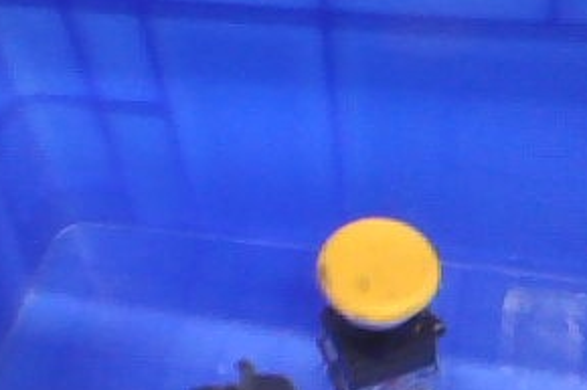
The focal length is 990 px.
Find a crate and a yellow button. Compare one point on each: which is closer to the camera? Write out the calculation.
Crate: at (37, 178), depth ≈ 39.7 cm
Yellow button: at (379, 267), depth ≈ 30.4 cm
Compare the depths: 30.4 < 39.7
Closer: yellow button
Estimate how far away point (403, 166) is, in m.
0.35
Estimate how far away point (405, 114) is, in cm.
33.1
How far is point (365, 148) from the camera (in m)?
0.35
